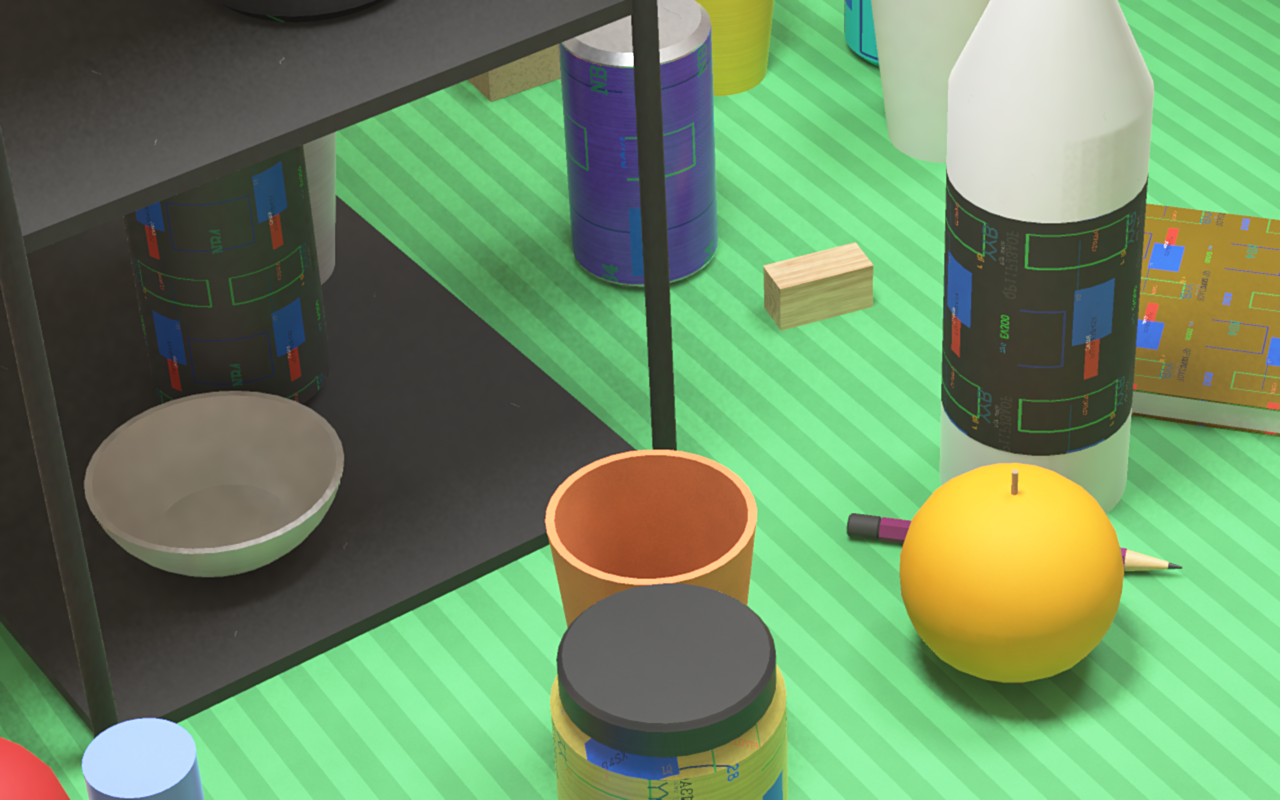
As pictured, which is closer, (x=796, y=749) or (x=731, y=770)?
(x=731, y=770)

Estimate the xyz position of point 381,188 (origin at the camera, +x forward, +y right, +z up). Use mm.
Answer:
(1444, -122, 99)

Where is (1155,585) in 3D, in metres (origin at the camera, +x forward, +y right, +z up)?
(1.197, 0.201, -0.072)

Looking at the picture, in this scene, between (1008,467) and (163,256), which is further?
(163,256)

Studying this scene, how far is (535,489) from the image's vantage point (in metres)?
1.249

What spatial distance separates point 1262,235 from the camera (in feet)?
4.457

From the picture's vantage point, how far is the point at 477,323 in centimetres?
134.2

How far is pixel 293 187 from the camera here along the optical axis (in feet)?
4.059

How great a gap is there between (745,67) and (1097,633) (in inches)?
17.80

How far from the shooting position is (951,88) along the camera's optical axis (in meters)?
1.140

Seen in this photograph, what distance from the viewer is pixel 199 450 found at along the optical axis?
125.6cm

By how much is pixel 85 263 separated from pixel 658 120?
0.360 metres

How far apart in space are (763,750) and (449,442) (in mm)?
323

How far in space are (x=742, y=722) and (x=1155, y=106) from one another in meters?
0.589

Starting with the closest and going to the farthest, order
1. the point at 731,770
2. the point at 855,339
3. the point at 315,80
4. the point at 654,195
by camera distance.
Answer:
the point at 731,770
the point at 315,80
the point at 654,195
the point at 855,339

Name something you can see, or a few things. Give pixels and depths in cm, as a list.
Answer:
- block (818, 286): 133.4 cm
- bowl (215, 481): 125.4 cm

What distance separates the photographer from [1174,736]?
113.1 cm

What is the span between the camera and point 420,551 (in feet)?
4.006
